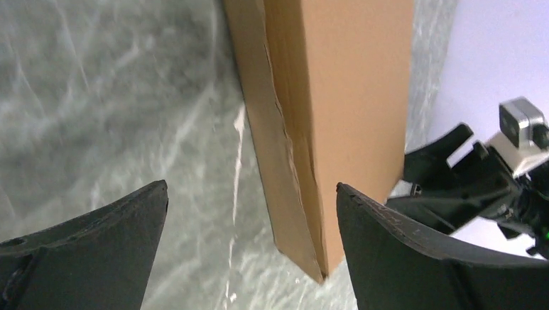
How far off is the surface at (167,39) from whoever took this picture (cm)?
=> roughly 17.6 cm
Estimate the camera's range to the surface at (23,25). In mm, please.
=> roughly 125 mm
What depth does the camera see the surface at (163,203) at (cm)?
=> roughly 14.3 cm
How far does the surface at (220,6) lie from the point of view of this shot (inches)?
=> roughly 7.8 in
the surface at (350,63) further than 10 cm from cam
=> yes
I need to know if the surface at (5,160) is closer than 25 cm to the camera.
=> yes
